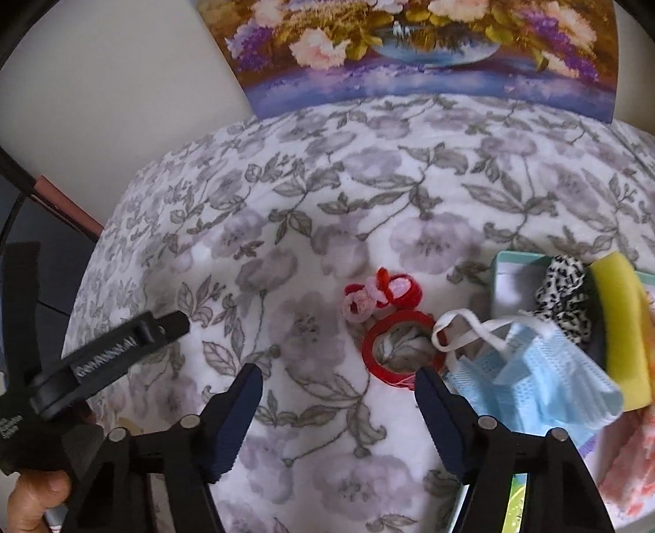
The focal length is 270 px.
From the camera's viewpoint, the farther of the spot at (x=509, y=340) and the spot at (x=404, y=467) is the spot at (x=404, y=467).
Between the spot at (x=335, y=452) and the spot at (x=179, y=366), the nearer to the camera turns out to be the spot at (x=335, y=452).
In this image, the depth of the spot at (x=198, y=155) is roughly 46.3 cm.
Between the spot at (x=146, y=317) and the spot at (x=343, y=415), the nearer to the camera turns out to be the spot at (x=146, y=317).
